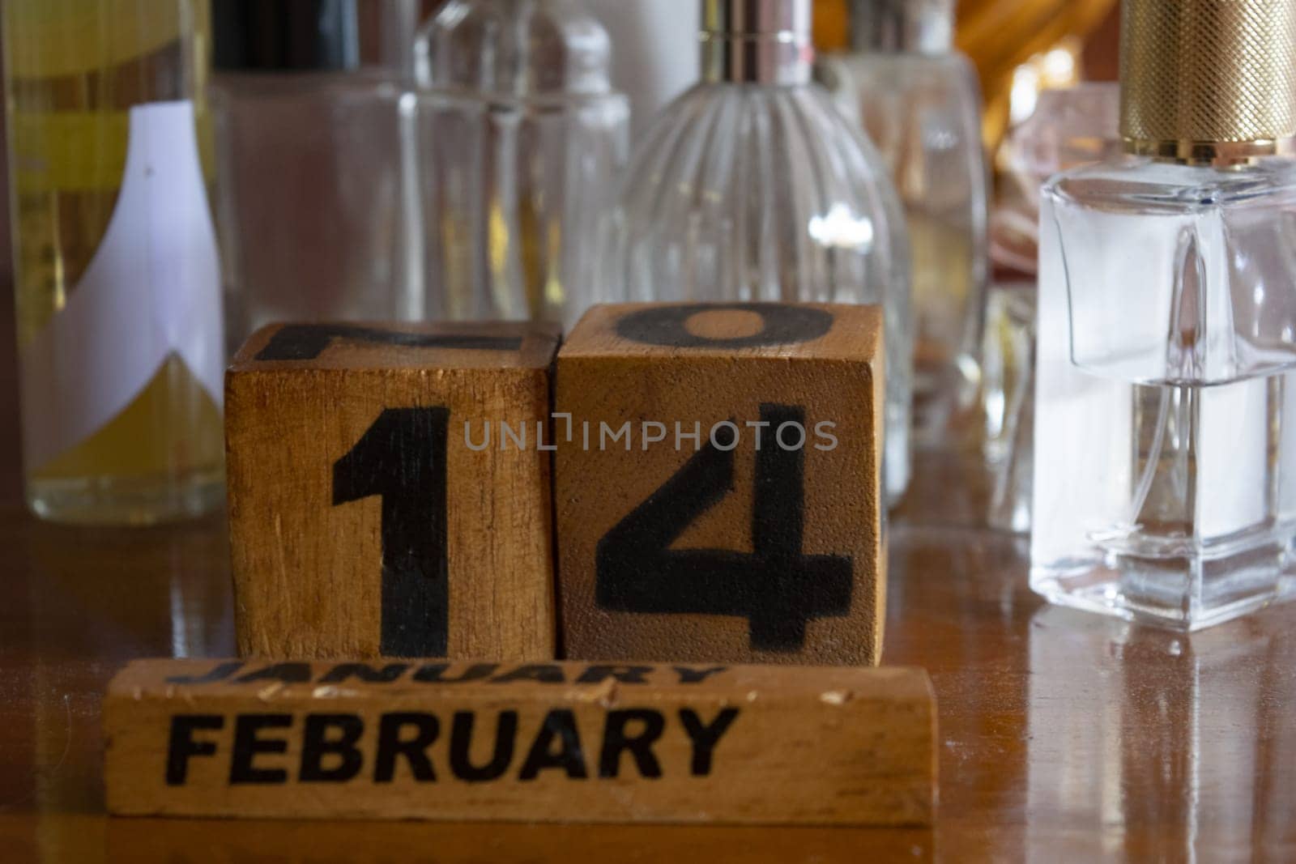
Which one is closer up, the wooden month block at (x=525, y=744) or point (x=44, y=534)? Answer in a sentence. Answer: The wooden month block at (x=525, y=744) is nearer.
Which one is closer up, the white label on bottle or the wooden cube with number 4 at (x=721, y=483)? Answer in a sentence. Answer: The wooden cube with number 4 is nearer.
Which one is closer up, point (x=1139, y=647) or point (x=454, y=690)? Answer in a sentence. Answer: Point (x=454, y=690) is nearer.
